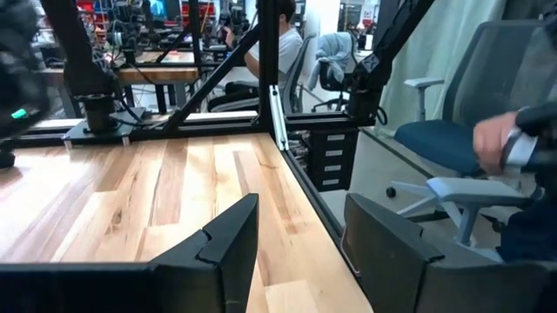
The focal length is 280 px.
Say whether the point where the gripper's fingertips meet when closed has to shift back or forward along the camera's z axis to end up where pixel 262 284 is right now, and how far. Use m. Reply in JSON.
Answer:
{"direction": "forward", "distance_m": 0.174}

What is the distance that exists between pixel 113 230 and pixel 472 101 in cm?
185.7

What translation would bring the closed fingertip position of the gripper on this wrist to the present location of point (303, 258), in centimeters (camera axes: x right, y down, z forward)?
(1.6, 9.3, 20.6)

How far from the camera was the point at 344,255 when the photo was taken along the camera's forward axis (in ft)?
1.043

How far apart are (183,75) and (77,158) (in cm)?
107.5

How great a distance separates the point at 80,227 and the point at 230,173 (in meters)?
0.224

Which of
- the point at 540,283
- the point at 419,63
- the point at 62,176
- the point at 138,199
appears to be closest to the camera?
the point at 540,283

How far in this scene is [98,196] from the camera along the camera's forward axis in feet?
1.373

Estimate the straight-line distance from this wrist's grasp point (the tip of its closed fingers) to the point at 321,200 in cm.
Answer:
31.8

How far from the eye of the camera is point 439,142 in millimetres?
1460

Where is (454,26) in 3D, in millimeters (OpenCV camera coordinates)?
(1416, -1074, 2262)

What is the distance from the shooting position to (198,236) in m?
0.070

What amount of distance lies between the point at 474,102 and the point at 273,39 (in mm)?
1512

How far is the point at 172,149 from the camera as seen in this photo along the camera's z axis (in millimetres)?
572

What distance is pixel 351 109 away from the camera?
73.3cm

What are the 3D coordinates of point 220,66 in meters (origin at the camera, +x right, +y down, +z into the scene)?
(-0.125, -0.194, 0.590)

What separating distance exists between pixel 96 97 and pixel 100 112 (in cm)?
3.2

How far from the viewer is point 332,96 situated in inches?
140.94

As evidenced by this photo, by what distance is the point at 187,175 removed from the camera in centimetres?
48.1

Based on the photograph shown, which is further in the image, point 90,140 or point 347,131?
point 347,131

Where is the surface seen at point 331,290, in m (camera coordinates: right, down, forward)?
(0.051, 0.131, 0.279)

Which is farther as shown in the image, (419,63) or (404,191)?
(419,63)

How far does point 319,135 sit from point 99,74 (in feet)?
1.593

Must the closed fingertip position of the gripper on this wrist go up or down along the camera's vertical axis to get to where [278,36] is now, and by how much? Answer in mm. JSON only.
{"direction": "up", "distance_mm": 274}

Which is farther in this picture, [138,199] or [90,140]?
[90,140]

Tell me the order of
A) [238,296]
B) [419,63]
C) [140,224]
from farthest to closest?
[419,63], [140,224], [238,296]

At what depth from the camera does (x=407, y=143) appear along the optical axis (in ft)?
5.178
